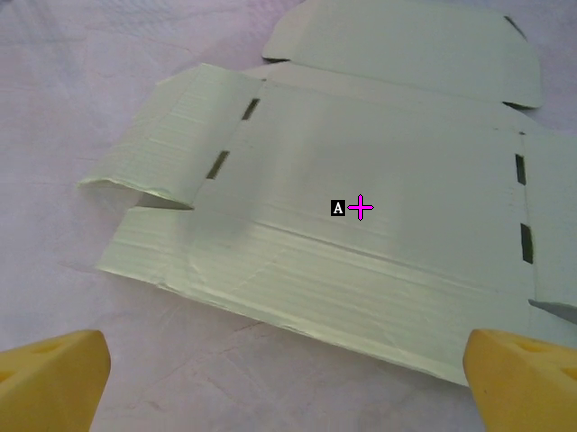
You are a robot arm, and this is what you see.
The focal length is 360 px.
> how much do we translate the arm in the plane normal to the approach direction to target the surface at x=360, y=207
right 0.035 metres and up 0.005 metres
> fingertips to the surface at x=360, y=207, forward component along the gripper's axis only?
0.081 metres
